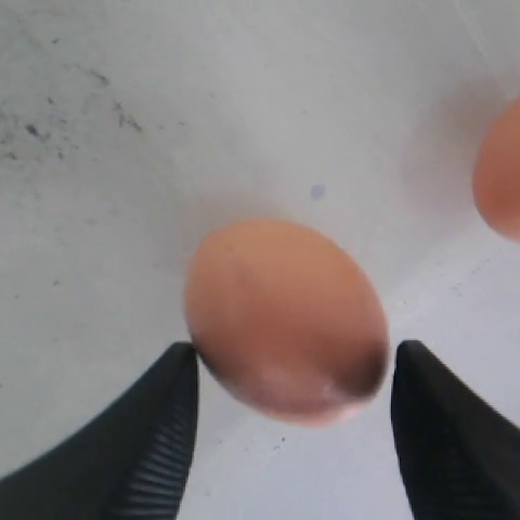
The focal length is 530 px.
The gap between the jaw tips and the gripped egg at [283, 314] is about 23mm.
